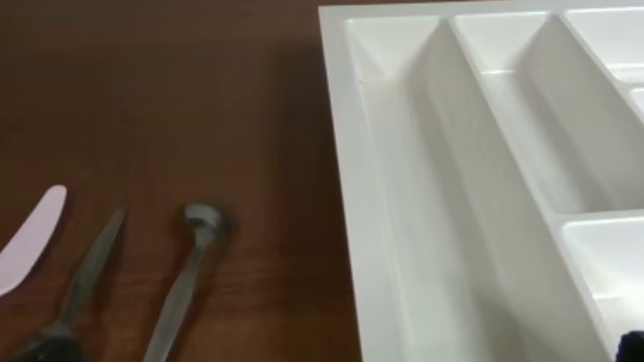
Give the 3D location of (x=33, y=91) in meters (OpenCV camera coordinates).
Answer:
(-0.216, -0.067, 0.426)

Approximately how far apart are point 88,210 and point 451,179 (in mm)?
217

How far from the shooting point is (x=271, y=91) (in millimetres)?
418

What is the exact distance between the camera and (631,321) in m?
0.260

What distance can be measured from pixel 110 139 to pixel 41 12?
22.3 cm

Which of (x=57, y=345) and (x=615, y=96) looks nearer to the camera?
(x=57, y=345)

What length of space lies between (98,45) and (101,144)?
139 millimetres

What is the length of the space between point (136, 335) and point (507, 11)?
32.6 centimetres

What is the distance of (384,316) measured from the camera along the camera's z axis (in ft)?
0.696

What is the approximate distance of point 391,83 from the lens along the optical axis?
41.3 centimetres

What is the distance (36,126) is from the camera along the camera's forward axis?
1.297 ft

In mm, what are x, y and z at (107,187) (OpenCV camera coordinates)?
(-130, 4, 345)

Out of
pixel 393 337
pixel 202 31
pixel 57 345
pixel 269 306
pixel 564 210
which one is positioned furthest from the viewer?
pixel 202 31

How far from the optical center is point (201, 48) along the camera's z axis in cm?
46.6

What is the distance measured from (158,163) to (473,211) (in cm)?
19.9

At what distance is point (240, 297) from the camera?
0.927ft

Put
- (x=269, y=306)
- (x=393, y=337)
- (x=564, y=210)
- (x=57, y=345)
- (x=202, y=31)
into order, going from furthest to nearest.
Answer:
(x=202, y=31) → (x=564, y=210) → (x=269, y=306) → (x=393, y=337) → (x=57, y=345)

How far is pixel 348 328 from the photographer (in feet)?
0.877

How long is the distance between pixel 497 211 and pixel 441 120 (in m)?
0.104

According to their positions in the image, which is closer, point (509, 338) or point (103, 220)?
point (509, 338)

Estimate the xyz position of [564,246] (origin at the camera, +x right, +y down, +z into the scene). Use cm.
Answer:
(10.5, 2.8, 23.4)

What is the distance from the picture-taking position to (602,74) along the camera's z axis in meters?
0.338

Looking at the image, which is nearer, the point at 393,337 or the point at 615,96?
the point at 393,337
